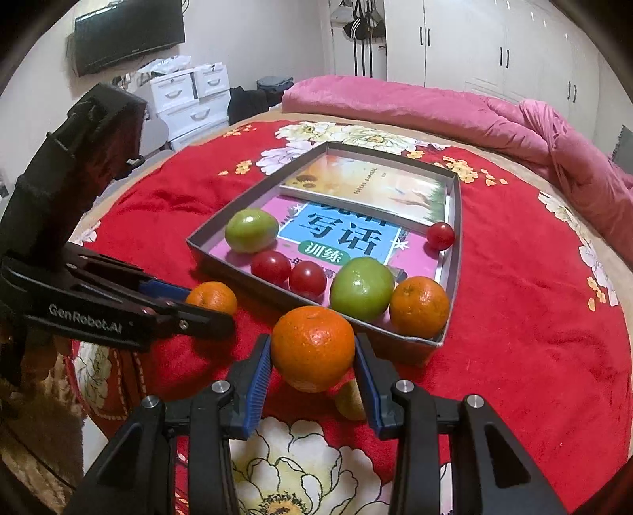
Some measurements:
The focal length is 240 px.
Q: Do you think pixel <228, 312> or pixel <450, 420> is closer to the camera? Tell me briefly.
A: It's pixel <450, 420>.
Q: Which lies at the greater depth: pixel <335, 344> or pixel <405, 259>? Tell me briefly.
A: Pixel <405, 259>, I'd say.
Q: How far away does pixel <395, 118> sit from the point where this was shot? Tell me briefly.
A: Looks like 57.1 centimetres.
